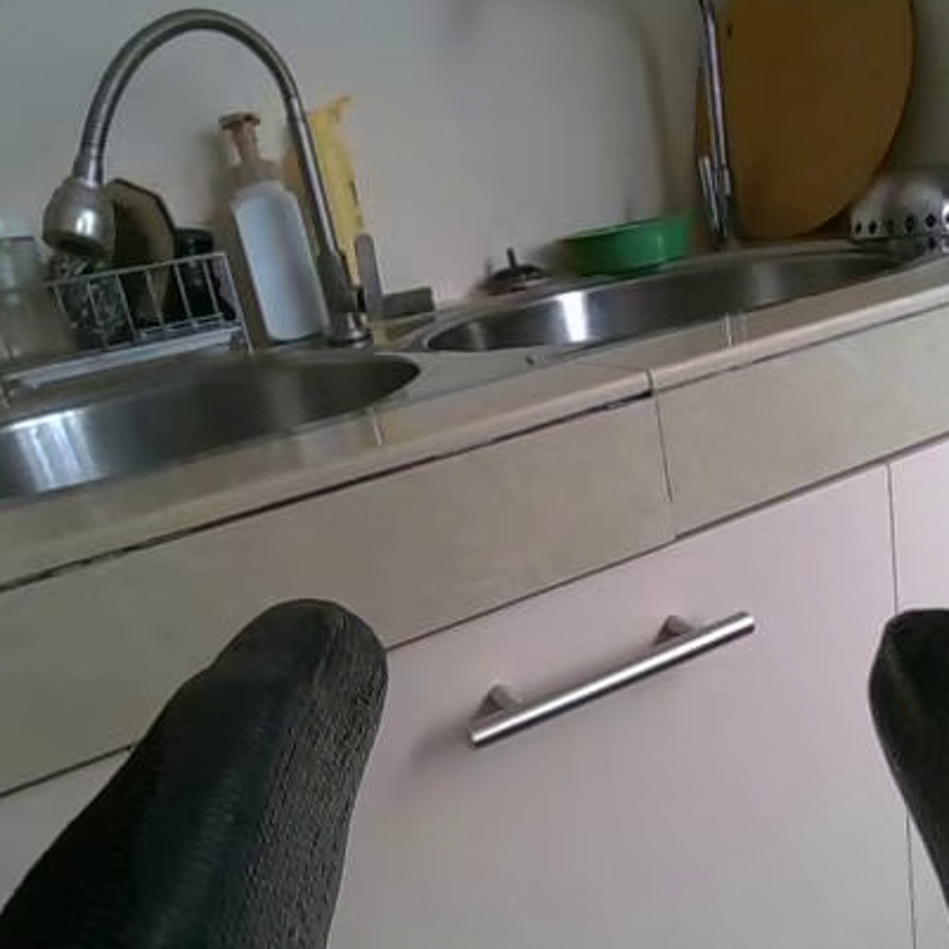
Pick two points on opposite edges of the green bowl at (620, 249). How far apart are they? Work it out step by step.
Actual span ≈ 12.1 cm
Endpoints: (567, 259), (691, 237)
Span in the image = √((691 − 567)² + (259 − 237)²) = 126 px
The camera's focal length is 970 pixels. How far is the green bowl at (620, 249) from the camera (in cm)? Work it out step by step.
Depth = focal length × actual span ÷ span in the image = 970 × 12.1 ÷ 126 = 93.2 cm
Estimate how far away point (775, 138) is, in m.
0.95
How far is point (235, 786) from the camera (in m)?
0.07
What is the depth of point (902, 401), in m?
0.49
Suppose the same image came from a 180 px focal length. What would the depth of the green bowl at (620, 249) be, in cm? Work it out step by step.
Depth = focal length × actual span ÷ span in the image = 180 × 12.1 ÷ 126 = 17.3 cm
